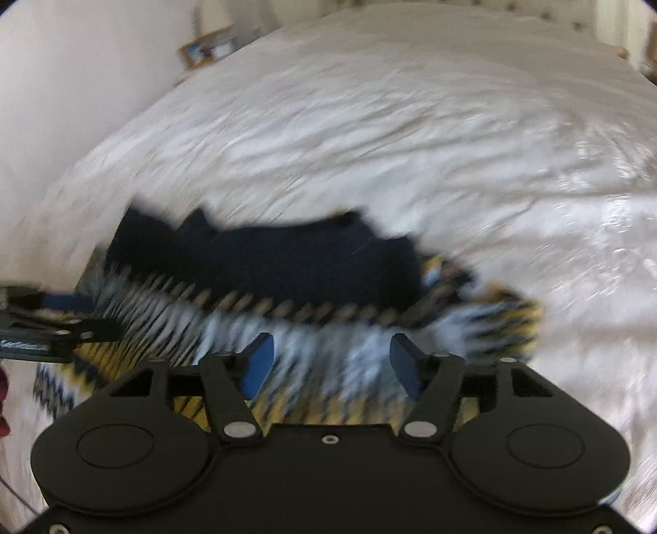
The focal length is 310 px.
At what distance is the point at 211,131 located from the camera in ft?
1.53

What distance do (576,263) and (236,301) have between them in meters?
0.28

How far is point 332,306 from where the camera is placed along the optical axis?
0.20 metres

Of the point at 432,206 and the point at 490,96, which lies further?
the point at 490,96

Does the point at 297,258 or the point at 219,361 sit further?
the point at 297,258

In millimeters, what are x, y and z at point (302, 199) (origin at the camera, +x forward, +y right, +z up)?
(300, -30, 70)

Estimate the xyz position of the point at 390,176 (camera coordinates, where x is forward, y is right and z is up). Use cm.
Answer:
(29.8, 6.0, 9.6)

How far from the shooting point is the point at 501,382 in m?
0.07

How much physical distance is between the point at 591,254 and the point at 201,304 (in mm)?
334

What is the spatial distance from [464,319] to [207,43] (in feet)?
6.32

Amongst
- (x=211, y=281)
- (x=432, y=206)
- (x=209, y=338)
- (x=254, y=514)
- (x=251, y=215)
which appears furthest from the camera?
(x=251, y=215)

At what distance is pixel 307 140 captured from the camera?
38.1 centimetres

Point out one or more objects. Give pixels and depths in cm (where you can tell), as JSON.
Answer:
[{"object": "pale wall", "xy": [82, 82]}, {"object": "embroidered white bedspread", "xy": [411, 123], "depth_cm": 36.8}]

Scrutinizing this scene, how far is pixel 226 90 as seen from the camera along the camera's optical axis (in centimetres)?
62.3

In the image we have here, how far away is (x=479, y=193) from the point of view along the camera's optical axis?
26.2cm

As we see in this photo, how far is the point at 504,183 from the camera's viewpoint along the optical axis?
0.877 ft

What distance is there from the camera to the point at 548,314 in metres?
0.18

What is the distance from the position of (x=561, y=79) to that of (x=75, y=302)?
3.102 ft
